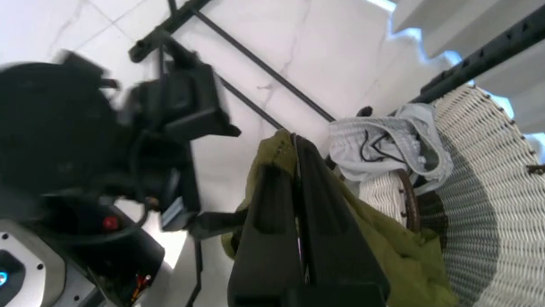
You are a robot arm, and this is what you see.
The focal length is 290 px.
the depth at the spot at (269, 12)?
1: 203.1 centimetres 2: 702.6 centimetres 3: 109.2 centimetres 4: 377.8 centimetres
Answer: 3
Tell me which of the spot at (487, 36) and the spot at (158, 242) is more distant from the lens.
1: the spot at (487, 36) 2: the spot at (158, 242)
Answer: 1
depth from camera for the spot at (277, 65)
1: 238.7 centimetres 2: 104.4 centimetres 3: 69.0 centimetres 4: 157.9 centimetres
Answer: 2
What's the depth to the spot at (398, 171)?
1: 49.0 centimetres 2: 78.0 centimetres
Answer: 1
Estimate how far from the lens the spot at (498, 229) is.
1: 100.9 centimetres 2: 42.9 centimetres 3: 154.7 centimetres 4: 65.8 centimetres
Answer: 4
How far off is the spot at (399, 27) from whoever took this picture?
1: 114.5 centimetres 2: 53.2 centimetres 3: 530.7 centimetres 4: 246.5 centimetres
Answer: 1
